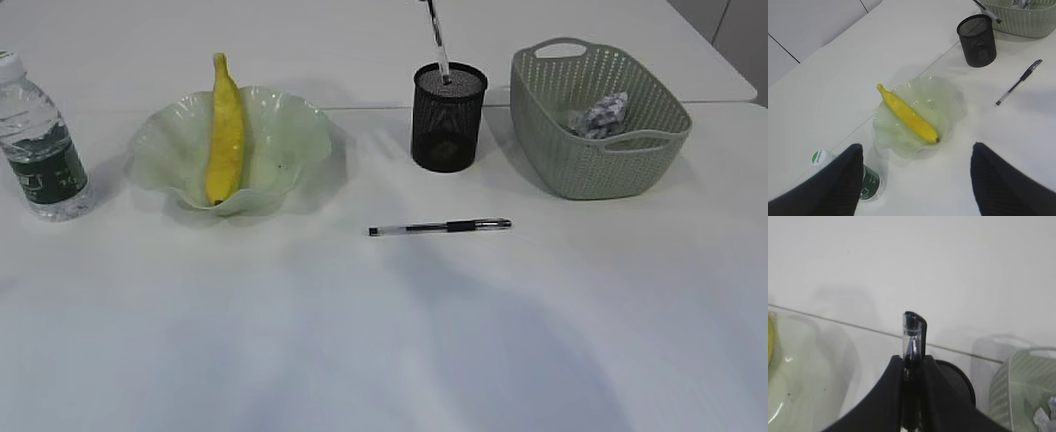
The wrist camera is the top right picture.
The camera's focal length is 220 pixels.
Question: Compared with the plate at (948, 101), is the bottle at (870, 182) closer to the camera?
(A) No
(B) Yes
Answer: (B)

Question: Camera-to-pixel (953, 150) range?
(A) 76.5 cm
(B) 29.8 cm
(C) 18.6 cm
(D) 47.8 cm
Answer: (D)

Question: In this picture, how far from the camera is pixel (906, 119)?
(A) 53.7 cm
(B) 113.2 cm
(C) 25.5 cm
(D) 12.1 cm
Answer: (A)

